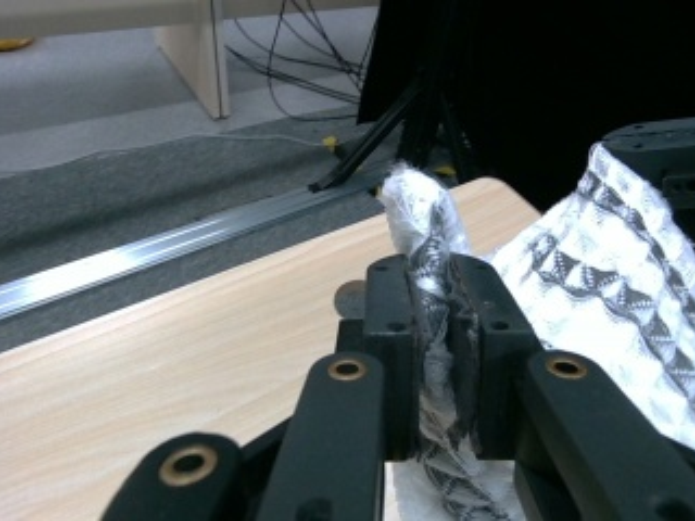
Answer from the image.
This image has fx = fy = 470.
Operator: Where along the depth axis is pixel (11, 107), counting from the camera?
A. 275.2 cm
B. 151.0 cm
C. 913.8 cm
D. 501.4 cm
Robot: B.
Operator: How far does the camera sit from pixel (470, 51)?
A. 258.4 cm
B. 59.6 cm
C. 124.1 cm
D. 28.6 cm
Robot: C.
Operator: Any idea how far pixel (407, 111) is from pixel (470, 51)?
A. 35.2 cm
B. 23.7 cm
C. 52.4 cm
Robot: B.
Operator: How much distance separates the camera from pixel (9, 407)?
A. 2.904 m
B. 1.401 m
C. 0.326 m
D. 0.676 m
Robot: C.
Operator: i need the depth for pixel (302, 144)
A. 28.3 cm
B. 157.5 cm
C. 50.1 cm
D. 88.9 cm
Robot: B.
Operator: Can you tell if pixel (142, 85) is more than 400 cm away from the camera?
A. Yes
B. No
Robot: B.
